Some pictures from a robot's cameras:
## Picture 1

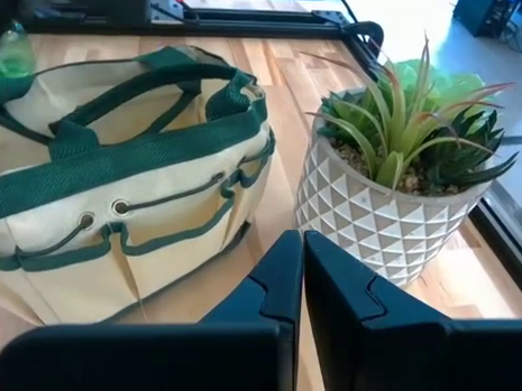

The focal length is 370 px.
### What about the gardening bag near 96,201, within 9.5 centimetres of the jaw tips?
nope

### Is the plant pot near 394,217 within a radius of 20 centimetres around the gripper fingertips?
yep

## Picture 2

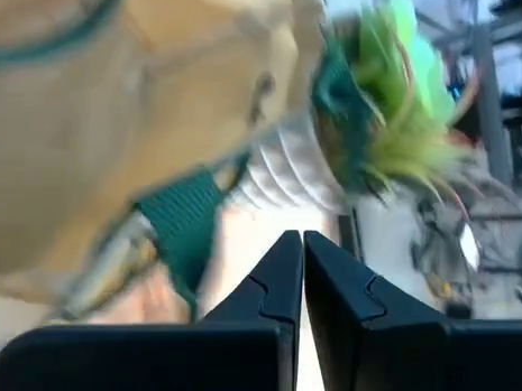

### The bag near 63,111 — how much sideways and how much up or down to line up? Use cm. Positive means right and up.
(-13.8, 2.2)

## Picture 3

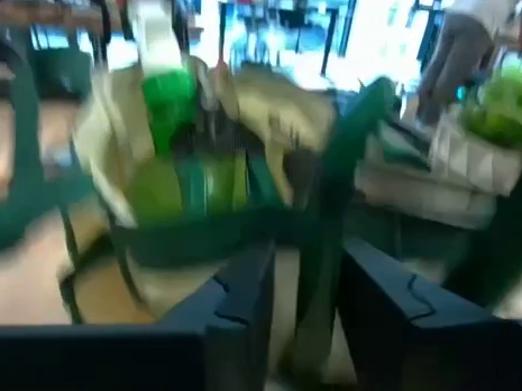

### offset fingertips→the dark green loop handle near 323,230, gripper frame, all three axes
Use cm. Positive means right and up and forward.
(0.3, 1.2, -1.1)

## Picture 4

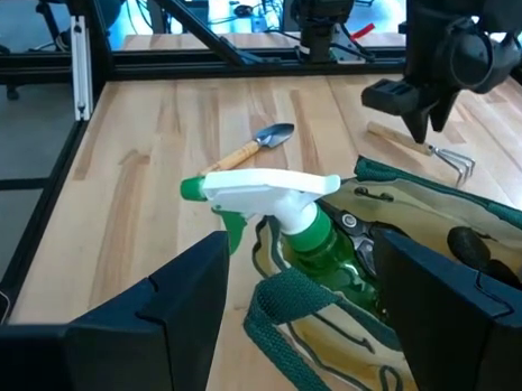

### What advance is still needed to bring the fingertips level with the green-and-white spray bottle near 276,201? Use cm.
9.8

